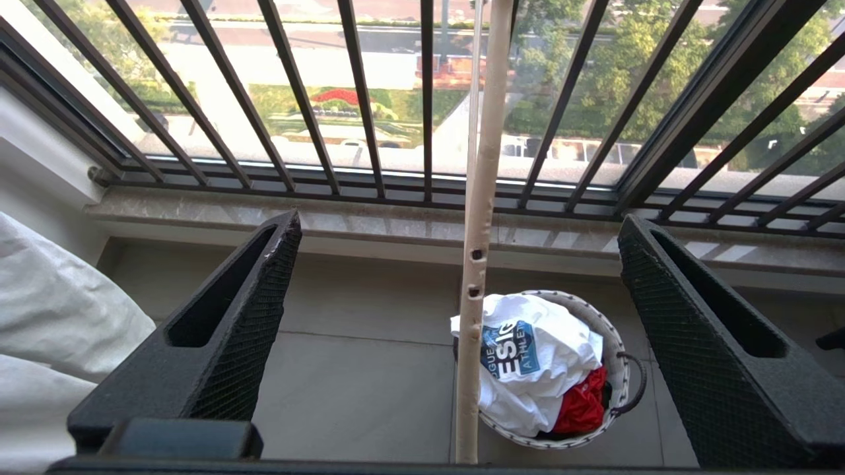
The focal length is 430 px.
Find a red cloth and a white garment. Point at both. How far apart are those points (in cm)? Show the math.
Red cloth: pixel (579, 417), depth ≈ 92.2 cm
White garment: pixel (541, 347), depth ≈ 91.0 cm
Gap in the image plane ≈ 17.7 cm
Depth gap = 92.2 - 91.0 = 1.2 cm
Straight-line distance = √(gap in the image plane² + depth gap²) = √(17.7² + 1.2²) = 17.7 cm
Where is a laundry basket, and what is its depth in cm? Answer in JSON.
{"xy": [614, 357], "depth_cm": 100.4}
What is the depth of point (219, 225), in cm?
121.0
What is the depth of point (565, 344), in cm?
90.5
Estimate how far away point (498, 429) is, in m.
0.938
